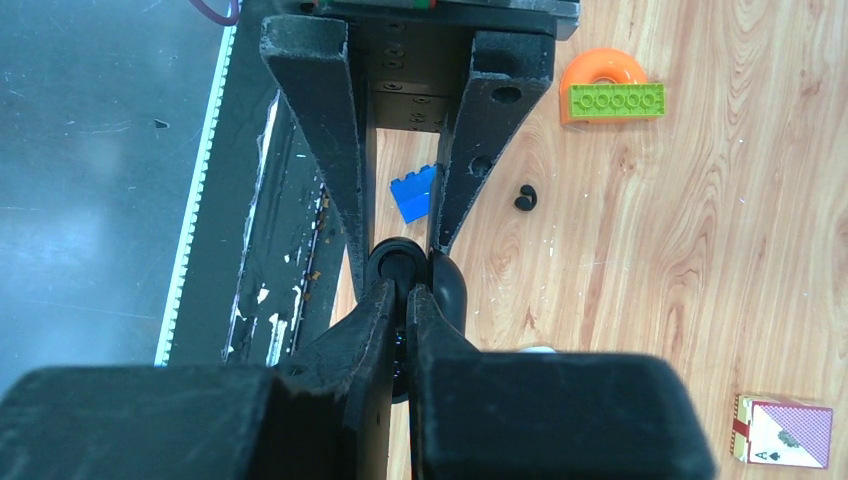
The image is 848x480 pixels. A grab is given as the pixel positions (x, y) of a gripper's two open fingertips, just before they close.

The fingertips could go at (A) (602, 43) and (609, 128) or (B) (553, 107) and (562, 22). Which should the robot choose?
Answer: A

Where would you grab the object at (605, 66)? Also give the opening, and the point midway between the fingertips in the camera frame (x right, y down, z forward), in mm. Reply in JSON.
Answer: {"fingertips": [[598, 129], [610, 45]], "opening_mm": 90, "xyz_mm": [193, -157, 446]}

